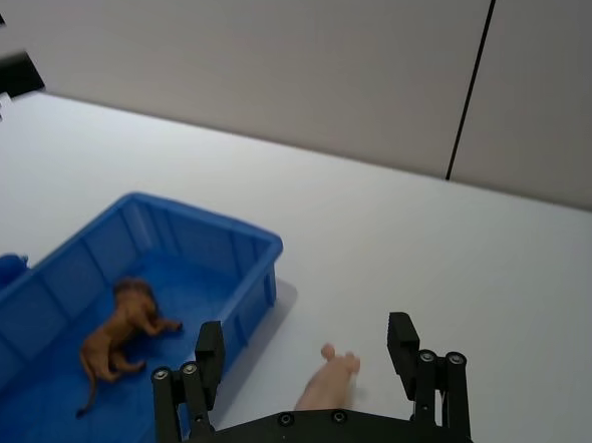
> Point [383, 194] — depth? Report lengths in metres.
0.496m
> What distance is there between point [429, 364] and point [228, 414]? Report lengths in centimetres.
20.5cm
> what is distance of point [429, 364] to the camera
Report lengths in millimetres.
146mm
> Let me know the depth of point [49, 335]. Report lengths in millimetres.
341mm
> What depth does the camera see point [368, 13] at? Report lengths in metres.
0.441m
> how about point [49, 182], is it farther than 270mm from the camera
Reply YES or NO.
YES
